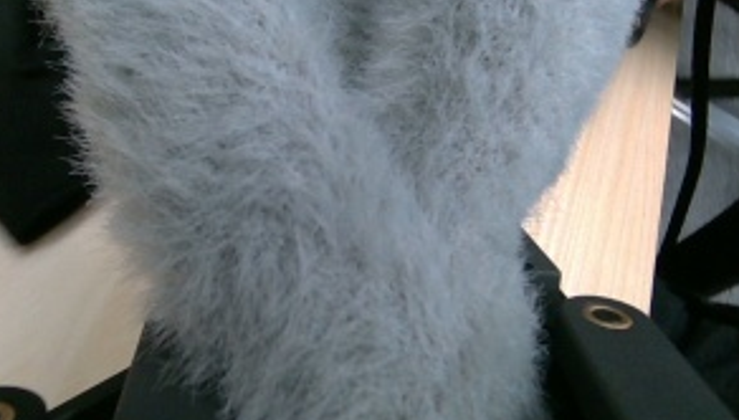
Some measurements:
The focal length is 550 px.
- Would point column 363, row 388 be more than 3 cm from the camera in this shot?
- yep
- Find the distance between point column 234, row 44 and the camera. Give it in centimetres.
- 6.5 cm
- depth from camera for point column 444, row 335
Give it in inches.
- 2.6 in
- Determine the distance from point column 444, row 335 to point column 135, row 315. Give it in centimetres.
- 16.2 cm
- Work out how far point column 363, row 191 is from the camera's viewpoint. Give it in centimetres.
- 6.6 cm
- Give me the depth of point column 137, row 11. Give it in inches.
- 2.5 in
